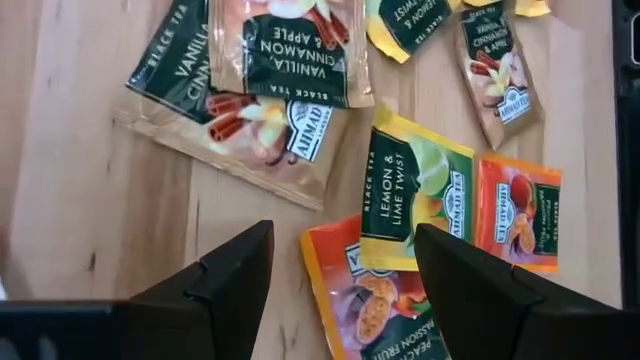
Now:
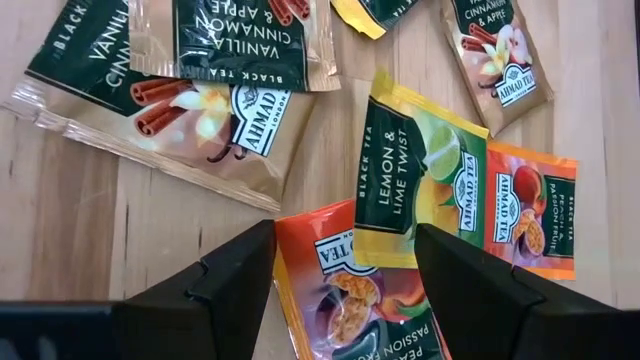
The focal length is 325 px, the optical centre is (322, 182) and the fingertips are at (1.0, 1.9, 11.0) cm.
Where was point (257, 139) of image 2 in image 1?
[306, 147]
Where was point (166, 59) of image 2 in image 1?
[237, 77]
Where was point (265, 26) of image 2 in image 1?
[315, 50]
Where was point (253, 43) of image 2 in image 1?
[305, 65]
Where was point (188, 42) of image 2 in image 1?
[254, 63]
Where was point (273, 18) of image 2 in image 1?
[321, 43]
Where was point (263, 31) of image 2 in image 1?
[314, 54]
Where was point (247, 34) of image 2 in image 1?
[301, 57]
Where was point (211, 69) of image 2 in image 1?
[271, 86]
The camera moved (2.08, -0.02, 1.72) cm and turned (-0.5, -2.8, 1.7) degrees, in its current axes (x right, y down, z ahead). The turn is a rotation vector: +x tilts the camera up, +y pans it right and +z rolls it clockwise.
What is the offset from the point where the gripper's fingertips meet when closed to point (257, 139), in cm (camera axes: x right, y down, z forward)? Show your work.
Match in image 1: (306, 147)
Lens distortion: small
Without the rotation = (306, 147) rotated by (0.5, 2.8, -1.7) degrees = (321, 144)
Shift in x = 321 - 257 = 64 px
Pixels from centre = 321 - 322 = -1 px
Depth = (focal length * move right - pixels from centre * move ahead) / shift = (325 * 2.08 - (-1) * 1.72) / 64 = (676 - (-1.72)) / 64 = 677.72 / 64 = 10.6 cm
Right of the camera = (x - centre x) * depth / focal length = (257 - 322) * 10.6 / 325 = -2.1 cm
Down from the camera = (y - centre y) * depth / focal length = (139 - 182) * 10.6 / 325 = -1.4 cm
Offset = (right, down, depth) - fingertips = (-2.1, -1.4, 10.6) - (1.0, 1.9, 11.0) = (-3.1, -3.3, -0.4) cm
If I closed now, would that point be between the fingertips? no
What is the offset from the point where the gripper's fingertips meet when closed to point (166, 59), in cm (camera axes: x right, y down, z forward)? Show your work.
Match in image 1: (237, 77)
Lens distortion: small
Without the rotation = (237, 77) rotated by (0.5, 2.8, -1.7) degrees = (250, 77)
Shift in x = 250 - 166 = 84 px
Pixels from centre = 250 - 322 = -72 px
Depth = (focal length * move right - pixels from centre * move ahead) / shift = (325 * 2.08 - (-72) * 1.72) / 84 = (676 - (-123.84)) / 84 = 799.84 / 84 = 9.5 cm
Right of the camera = (x - centre x) * depth / focal length = (166 - 322) * 9.5 / 325 = -4.6 cm
Down from the camera = (y - centre y) * depth / focal length = (59 - 182) * 9.5 / 325 = -3.6 cm
Offset = (right, down, depth) - fingertips = (-4.6, -3.6, 9.5) - (1.0, 1.9, 11.0) = (-5.6, -5.5, -1.5) cm
If I closed now, would that point be between the fingertips? no
